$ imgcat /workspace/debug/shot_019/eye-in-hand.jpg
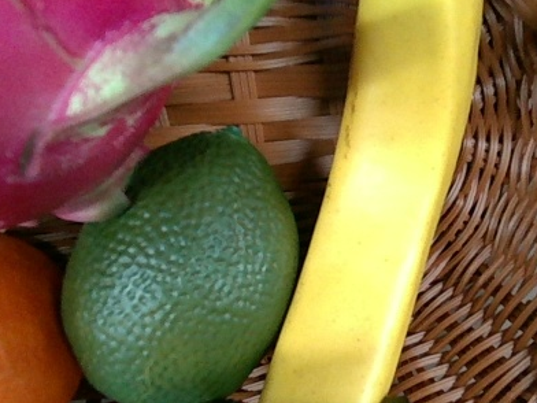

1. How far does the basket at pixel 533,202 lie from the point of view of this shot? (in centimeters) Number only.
18.1
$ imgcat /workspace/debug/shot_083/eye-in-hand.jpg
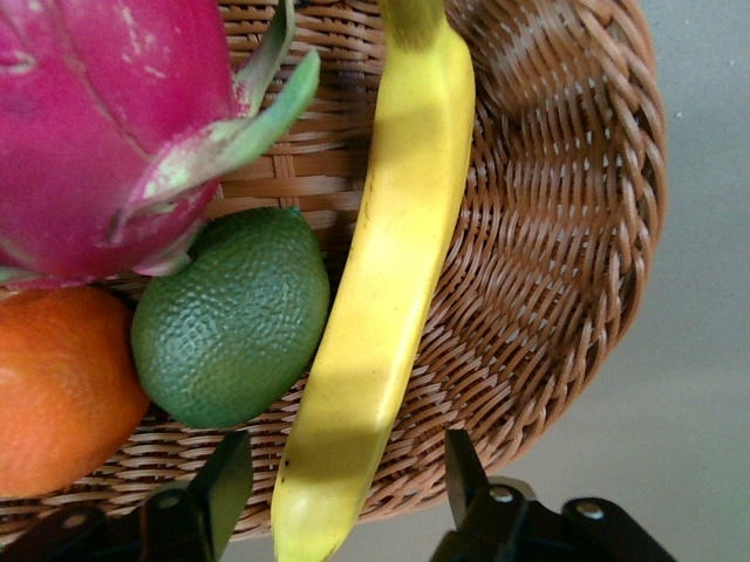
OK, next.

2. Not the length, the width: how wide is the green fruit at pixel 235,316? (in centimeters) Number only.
5.5
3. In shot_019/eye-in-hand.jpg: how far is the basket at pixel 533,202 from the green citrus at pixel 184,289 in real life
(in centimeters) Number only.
11.7
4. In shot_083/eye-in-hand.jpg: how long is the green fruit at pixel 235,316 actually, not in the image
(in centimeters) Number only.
8.0
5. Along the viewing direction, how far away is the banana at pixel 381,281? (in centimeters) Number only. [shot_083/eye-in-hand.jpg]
15.9
